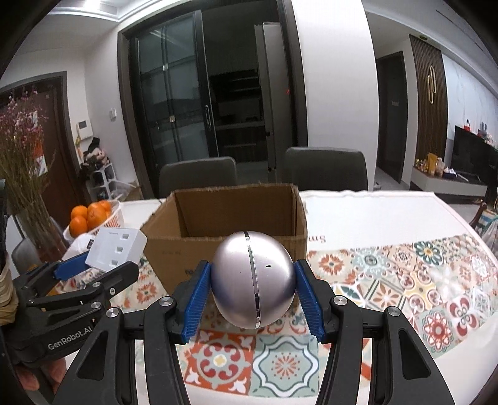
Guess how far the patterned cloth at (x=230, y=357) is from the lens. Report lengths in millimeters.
I'd say 214 mm.

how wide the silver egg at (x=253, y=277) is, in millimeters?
Approximately 47 mm.

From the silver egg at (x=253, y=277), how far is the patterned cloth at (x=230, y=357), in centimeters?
I get 20.6 cm.

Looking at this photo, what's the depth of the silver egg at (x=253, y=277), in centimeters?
Its depth is about 9.7 cm.

